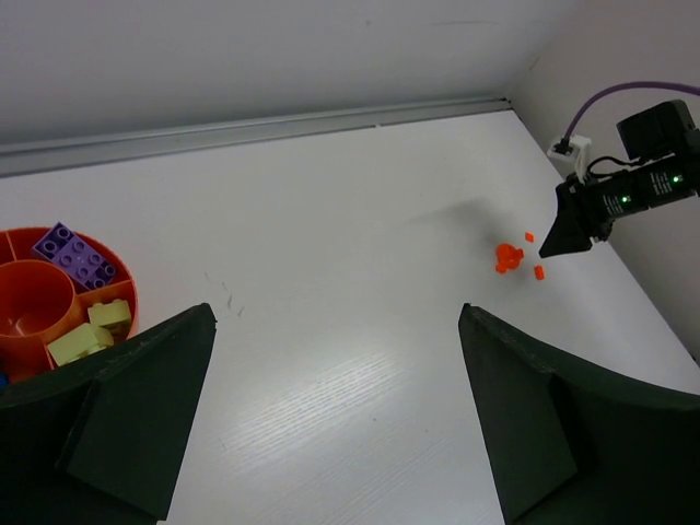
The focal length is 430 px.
Prompt: In this picture, how far from the camera is the divided orange bowl at <27, 312>?
A) 0.19 metres
B) 0.10 metres
C) 0.38 metres
D) 0.75 metres
Response: C

Prompt: Can you measure the purple brick at <73, 253> to the divided orange bowl at <27, 312>?
A) 0.04 metres
B) 0.08 metres
Response: B

Prompt: Is point <269, 307> nearer the camera than the purple brick at <73, 253>, or is it the reverse?
A) the purple brick at <73, 253>
B) point <269, 307>
Response: A

Prompt: Tell me the distance from the viewpoint to point <464, 58>.
A) 0.53 metres
B) 0.81 metres
Response: B

